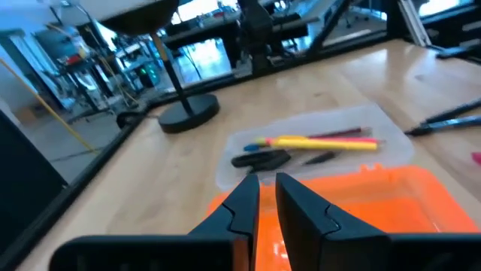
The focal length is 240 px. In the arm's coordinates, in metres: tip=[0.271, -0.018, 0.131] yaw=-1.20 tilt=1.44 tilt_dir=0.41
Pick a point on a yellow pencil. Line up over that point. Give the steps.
Yellow pencil: pixel (323, 141)
Where the gripper would land: below the picture
Error right in the picture: about 0.068 m
Error up in the picture: about 0.195 m
Picture right, in the arm's axes = (cos(yaw), sin(yaw)) = (cos(-1.20), sin(-1.20)) = (0.362, -0.932)
Picture up, in the arm's axes = (-sin(yaw), cos(yaw)) = (0.932, 0.362)
Move = error right * picture right + error up * picture up = 0.068 * (0.362, -0.932) + 0.195 * (0.932, 0.362) = (0.206, 0.007) m
Target = tip + move = (0.271, -0.018) + (0.206, 0.007) = (0.477, -0.011) m
Length of the move = sqrt(0.206^2 + 0.007^2) = 0.206 m
Already lined up (within 0.02 m)? 0.206 >= 0.02, so no
